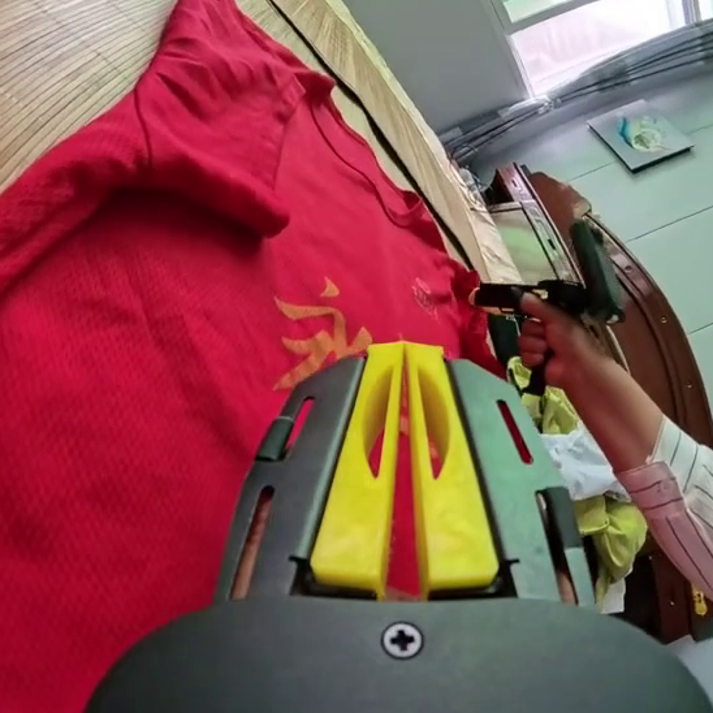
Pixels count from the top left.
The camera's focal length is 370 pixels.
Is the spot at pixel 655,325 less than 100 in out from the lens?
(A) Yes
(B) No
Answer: A
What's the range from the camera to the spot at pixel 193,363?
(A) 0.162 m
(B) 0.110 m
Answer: A
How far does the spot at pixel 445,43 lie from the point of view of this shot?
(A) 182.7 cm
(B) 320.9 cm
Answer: A
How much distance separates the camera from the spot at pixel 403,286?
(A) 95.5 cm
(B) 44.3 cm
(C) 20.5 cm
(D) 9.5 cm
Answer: B
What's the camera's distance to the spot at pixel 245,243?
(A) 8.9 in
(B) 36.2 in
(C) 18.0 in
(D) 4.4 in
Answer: A
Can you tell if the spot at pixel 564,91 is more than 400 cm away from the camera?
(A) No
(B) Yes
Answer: A
